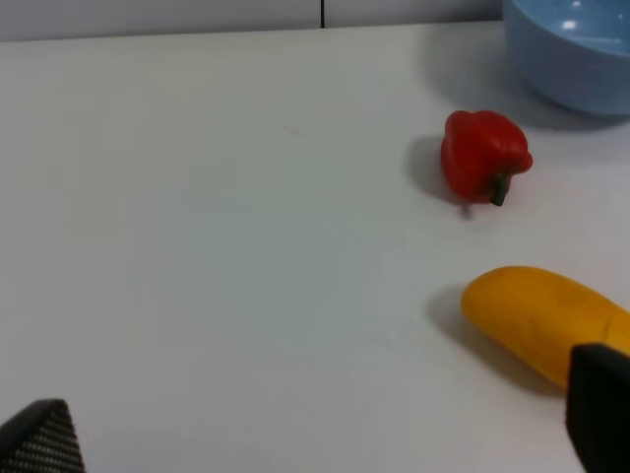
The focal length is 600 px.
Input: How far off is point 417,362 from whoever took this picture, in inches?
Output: Roughly 15.8 inches.
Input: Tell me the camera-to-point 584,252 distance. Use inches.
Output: Roughly 18.4 inches.
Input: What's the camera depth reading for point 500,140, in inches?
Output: Roughly 18.1 inches.
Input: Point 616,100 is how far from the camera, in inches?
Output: Roughly 19.8 inches.
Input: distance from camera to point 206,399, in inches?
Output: Roughly 15.0 inches.
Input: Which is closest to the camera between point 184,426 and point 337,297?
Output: Point 184,426.
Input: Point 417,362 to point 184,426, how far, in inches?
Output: Roughly 6.1 inches.
